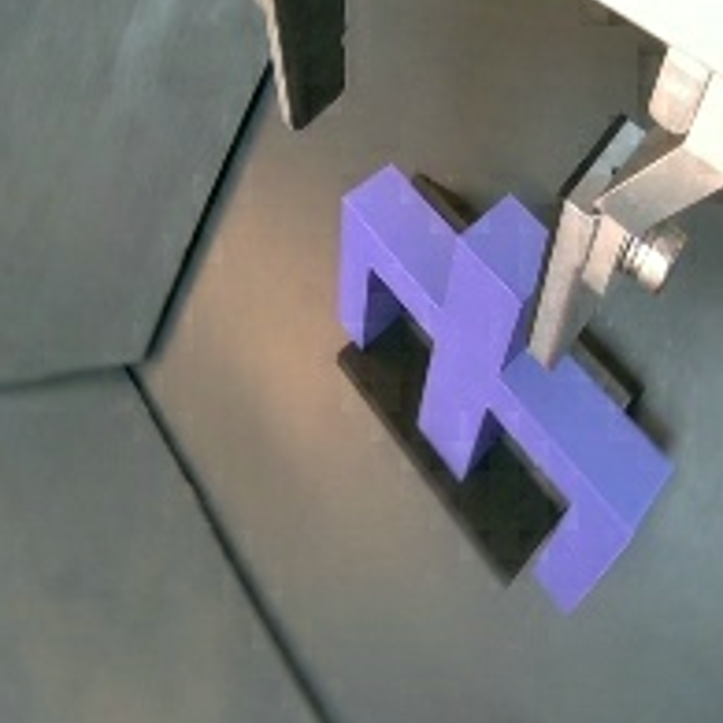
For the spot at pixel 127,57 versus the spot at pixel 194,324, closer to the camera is the spot at pixel 127,57.
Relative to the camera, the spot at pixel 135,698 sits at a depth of 35.8 cm.
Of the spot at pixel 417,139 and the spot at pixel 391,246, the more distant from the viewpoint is the spot at pixel 417,139.
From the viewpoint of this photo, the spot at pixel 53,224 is 39.3 cm away.
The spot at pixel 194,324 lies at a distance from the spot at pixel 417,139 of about 19.3 cm.
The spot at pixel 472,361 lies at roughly 22.9 cm from the camera.
